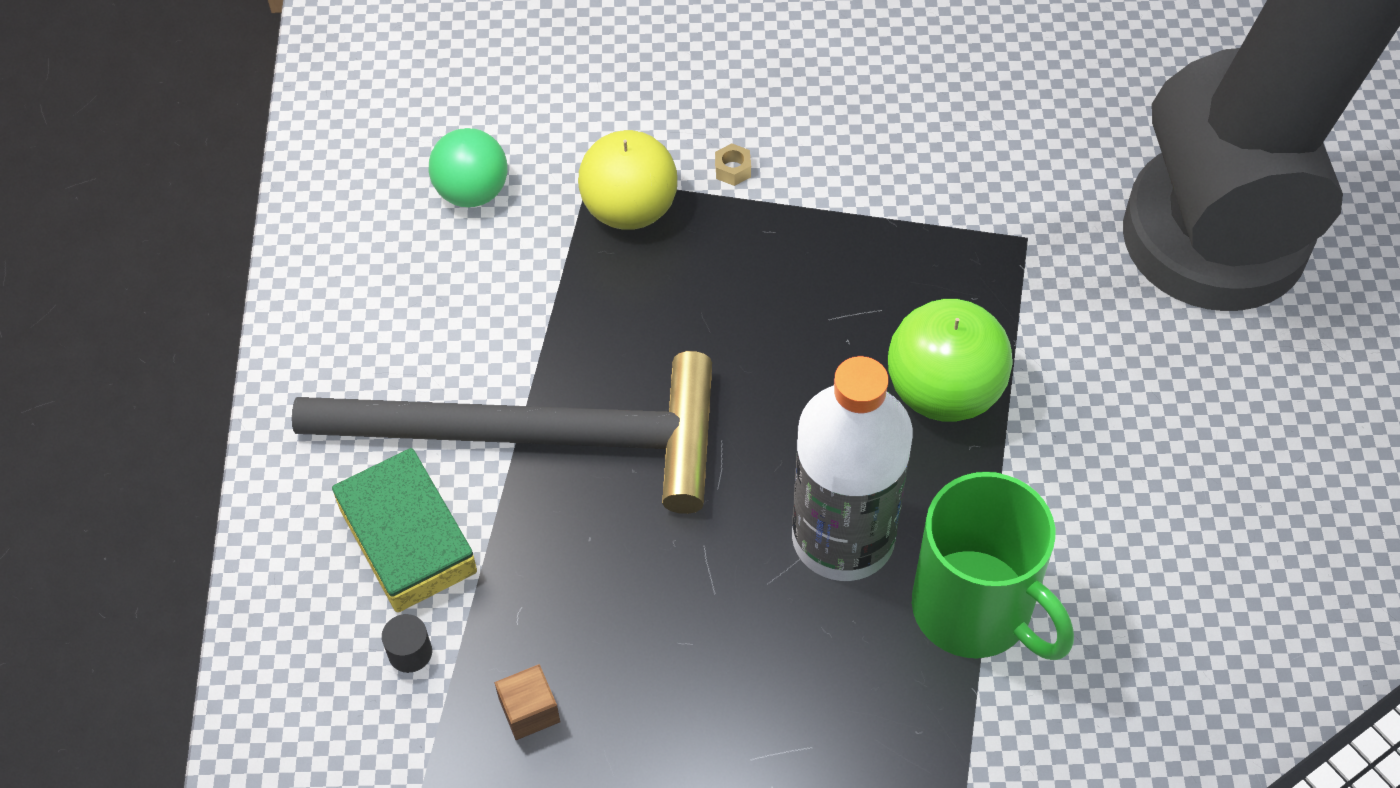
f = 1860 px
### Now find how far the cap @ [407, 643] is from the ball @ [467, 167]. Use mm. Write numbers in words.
three hundred fifty-six millimetres

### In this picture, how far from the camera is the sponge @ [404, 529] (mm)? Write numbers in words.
one thousand one hundred eighty millimetres

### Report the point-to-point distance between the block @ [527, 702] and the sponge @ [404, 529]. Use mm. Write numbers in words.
one hundred forty-five millimetres

